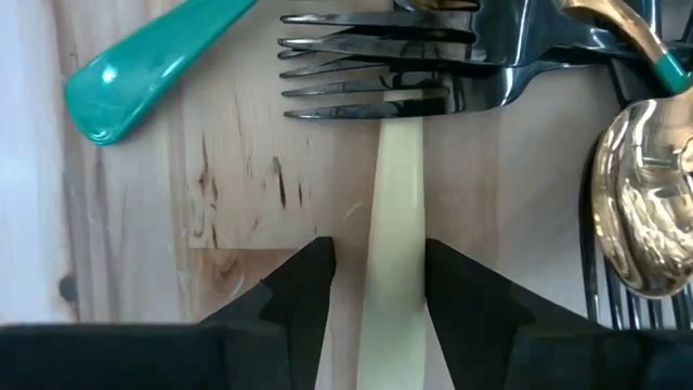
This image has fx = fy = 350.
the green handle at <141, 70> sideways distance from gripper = Left 6.2 cm.
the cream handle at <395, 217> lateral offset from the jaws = Right 0.3 cm.
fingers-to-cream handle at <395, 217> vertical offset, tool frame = Up 1.8 cm.
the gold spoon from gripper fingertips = 6.8 cm.
